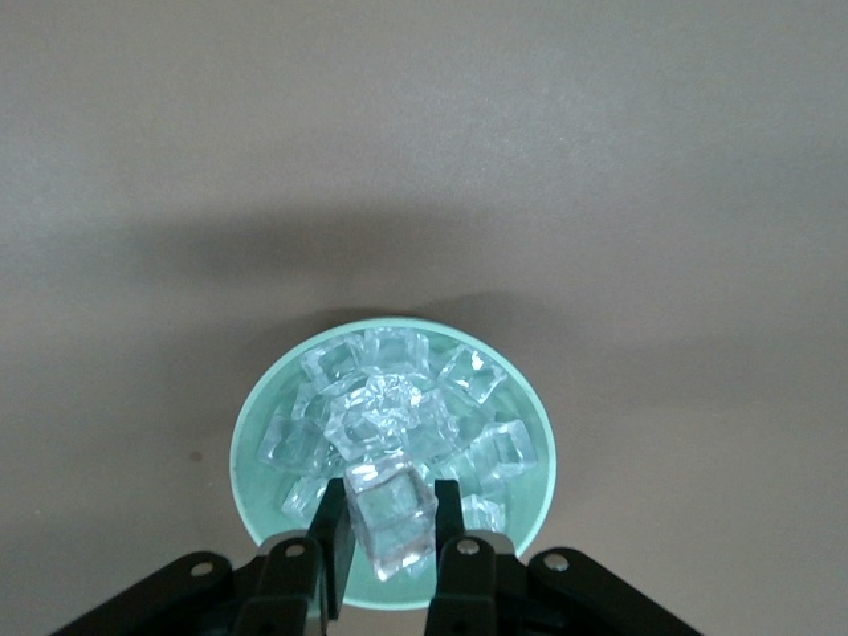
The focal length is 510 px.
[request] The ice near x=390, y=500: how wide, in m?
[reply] 0.025 metres
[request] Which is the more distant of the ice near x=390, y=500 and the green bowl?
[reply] the green bowl
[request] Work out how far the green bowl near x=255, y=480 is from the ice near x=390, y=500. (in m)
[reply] 0.101 metres
